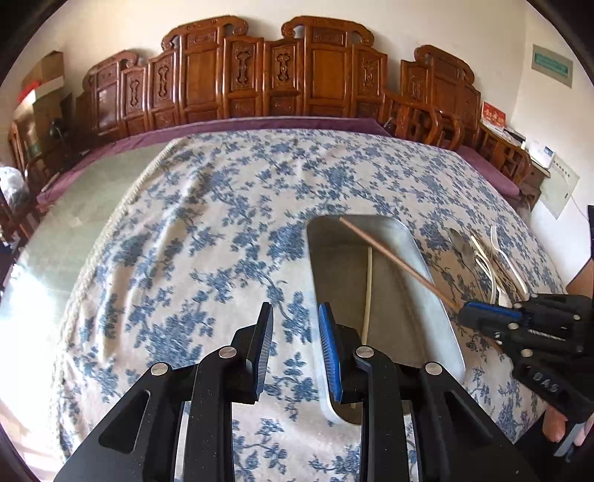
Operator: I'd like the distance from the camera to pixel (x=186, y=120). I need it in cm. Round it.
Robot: 104 centimetres
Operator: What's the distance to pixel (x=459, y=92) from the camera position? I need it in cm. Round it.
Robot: 95 centimetres
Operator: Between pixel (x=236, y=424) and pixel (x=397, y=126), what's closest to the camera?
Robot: pixel (x=236, y=424)
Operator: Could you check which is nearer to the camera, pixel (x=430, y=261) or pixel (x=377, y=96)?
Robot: pixel (x=430, y=261)
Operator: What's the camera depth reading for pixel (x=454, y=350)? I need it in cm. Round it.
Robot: 15 centimetres
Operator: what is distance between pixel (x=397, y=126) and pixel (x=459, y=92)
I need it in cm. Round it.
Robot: 74 centimetres
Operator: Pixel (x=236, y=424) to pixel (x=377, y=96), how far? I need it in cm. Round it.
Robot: 147 centimetres
